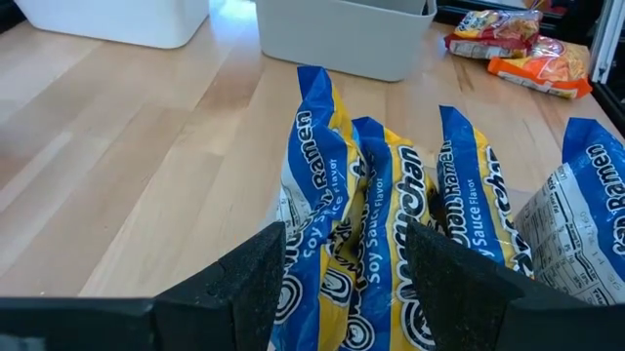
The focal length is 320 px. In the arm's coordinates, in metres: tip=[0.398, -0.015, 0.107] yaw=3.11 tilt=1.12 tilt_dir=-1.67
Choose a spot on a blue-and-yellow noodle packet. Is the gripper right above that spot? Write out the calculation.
Blue-and-yellow noodle packet: at (480, 227)
Going straight down, the gripper lands at: (338, 251)
Offset right in the picture ≈ 0.064 m
Offset up in the picture ≈ 0.017 m
Picture right, in the arm's axes = (cos(yaw), sin(yaw)) = (cos(3.11), sin(3.11)) = (-1.000, 0.032)
Picture up, in the arm's axes = (-sin(yaw), cos(yaw)) = (-0.032, -1.000)
Move = offset right * picture right + offset up * picture up = 0.064 * (-1.000, 0.032) + 0.017 * (-0.032, -1.000) = (-0.065, -0.015) m
New position = tip + move = (0.398, -0.015) + (-0.065, -0.015) = (0.333, -0.030) m
Distance to move = sqrt((-0.065)^2 + (-0.015)^2) = 0.067 m
Lined up (within 0.02 m)? 0.067 >= 0.02, so no
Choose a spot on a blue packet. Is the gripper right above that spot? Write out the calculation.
Blue packet: at (569, 220)
Going straight down, the gripper lands at: (338, 251)
Offset right in the picture ≈ 0.113 m
Offset up in the picture ≈ 0.027 m
Picture right, in the arm's axes = (cos(yaw), sin(yaw)) = (cos(3.11), sin(3.11)) = (-1.000, 0.032)
Picture up, in the arm's axes = (-sin(yaw), cos(yaw)) = (-0.032, -1.000)
Move = offset right * picture right + offset up * picture up = 0.113 * (-1.000, 0.032) + 0.027 * (-0.032, -1.000) = (-0.114, -0.023) m
New position = tip + move = (0.398, -0.015) + (-0.114, -0.023) = (0.284, -0.038) m
Distance to move = sqrt((-0.114)^2 + (-0.023)^2) = 0.116 m
Lined up (within 0.02 m)? 0.116 >= 0.02, so no
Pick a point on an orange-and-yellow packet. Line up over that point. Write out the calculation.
Orange-and-yellow packet: at (550, 71)
Going straight down, the gripper lands at: (338, 251)
Offset right in the picture ≈ 0.288 m
Offset up in the picture ≈ 0.301 m
Picture right, in the arm's axes = (cos(yaw), sin(yaw)) = (cos(3.11), sin(3.11)) = (-1.000, 0.032)
Picture up, in the arm's axes = (-sin(yaw), cos(yaw)) = (-0.032, -1.000)
Move = offset right * picture right + offset up * picture up = 0.288 * (-1.000, 0.032) + 0.301 * (-0.032, -1.000) = (-0.298, -0.292) m
New position = tip + move = (0.398, -0.015) + (-0.298, -0.292) = (0.100, -0.307) m
Distance to move = sqrt((-0.298)^2 + (-0.292)^2) = 0.417 m
Lined up before the move (within 0.02 m)? 0.417 >= 0.02, so no
